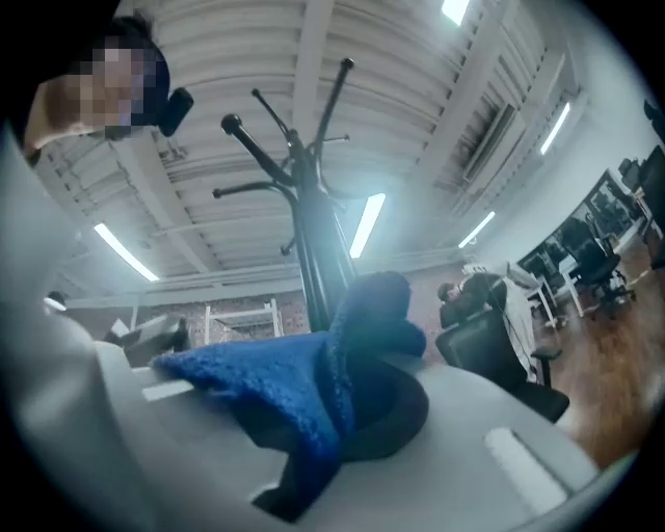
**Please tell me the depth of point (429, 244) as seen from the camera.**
approx. 3.69 m

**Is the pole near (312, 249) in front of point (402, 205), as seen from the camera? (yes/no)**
yes

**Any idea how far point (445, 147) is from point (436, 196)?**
approx. 1.24 m

